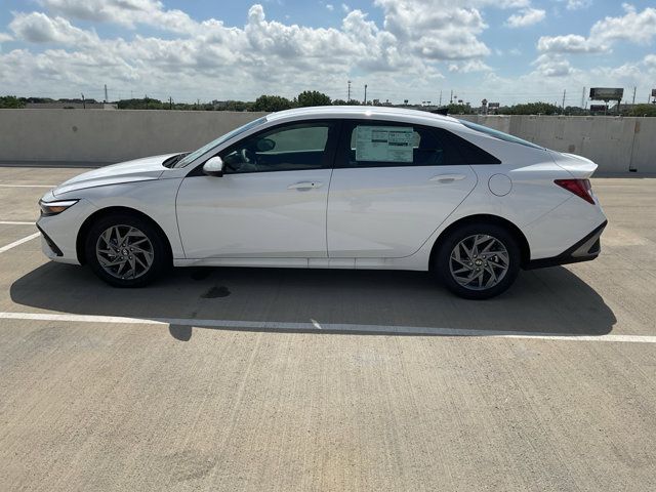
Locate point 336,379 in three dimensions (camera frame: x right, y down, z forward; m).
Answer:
(0.06, 0.85, 3.53)

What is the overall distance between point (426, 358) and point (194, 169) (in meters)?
2.52

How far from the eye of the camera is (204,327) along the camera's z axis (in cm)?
427

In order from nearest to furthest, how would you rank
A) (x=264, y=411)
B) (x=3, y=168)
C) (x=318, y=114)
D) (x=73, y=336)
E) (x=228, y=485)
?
(x=228, y=485) < (x=264, y=411) < (x=73, y=336) < (x=318, y=114) < (x=3, y=168)

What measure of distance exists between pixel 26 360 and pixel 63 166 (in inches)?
453

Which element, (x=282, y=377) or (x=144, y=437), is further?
(x=282, y=377)

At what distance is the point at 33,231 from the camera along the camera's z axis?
7.07 m

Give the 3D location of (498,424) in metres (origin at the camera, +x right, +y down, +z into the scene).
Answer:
(0.95, 0.99, 3.09)

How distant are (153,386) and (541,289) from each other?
3.60 metres

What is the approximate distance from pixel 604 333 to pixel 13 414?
4055 mm

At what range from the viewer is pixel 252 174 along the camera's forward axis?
4.78 metres

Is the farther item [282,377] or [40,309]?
[40,309]

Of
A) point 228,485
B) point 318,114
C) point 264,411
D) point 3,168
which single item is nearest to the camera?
point 228,485

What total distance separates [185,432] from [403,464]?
3.82ft

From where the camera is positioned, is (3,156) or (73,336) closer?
(73,336)

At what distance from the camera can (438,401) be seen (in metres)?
3.31

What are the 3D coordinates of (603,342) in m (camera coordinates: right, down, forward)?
(2.03, 0.71, 4.11)

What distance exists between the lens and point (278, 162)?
189 inches

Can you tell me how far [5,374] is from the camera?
354 cm

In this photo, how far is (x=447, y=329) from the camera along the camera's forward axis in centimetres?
429

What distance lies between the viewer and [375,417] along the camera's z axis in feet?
10.3

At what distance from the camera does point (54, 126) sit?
14.8 m

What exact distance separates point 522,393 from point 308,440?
1385 mm
